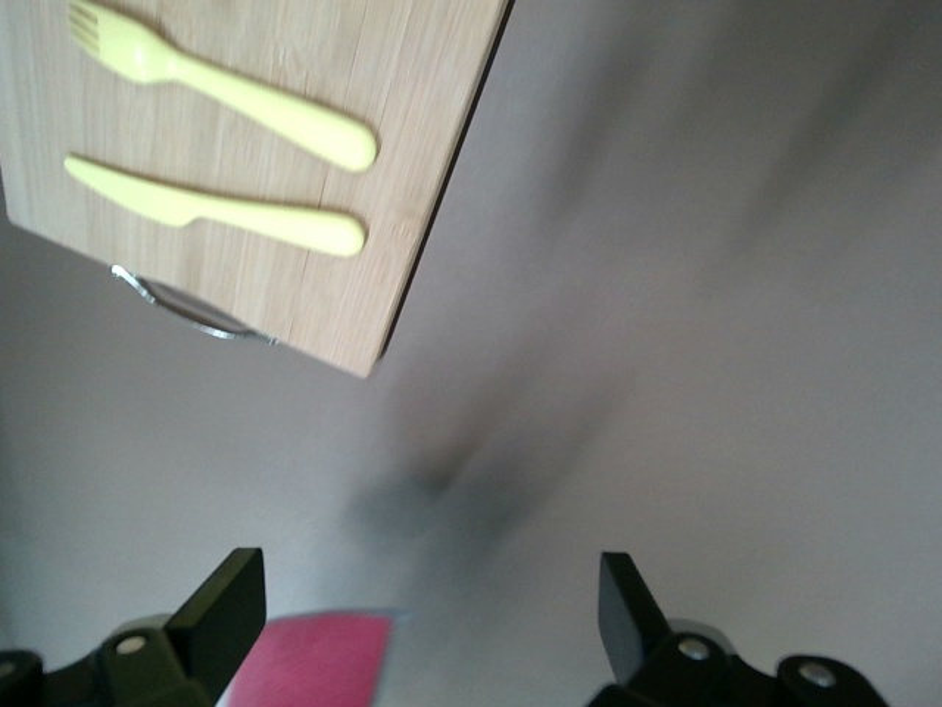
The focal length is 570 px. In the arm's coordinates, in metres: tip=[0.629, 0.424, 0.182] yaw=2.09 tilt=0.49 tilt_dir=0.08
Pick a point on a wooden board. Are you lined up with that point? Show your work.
Wooden board: pixel (393, 62)
Where the gripper would land: (524, 293)
Offset right in the image ≈ -0.062 m
Offset up in the image ≈ 0.115 m
Image right, in the arm's axes = (cos(yaw), sin(yaw)) = (cos(2.09), sin(2.09)) = (-0.496, 0.868)
Image up, in the arm's axes = (-sin(yaw), cos(yaw)) = (-0.868, -0.496)
Move = offset right * image right + offset up * image up = -0.062 * (-0.496, 0.868) + 0.115 * (-0.868, -0.496) = (-0.069, -0.111) m
New position = tip + move = (0.629, 0.424) + (-0.069, -0.111) = (0.560, 0.313) m
Distance to move = sqrt((-0.069)^2 + (-0.111)^2) = 0.131 m
Lined up (within 0.02 m)? 0.131 >= 0.02, so no
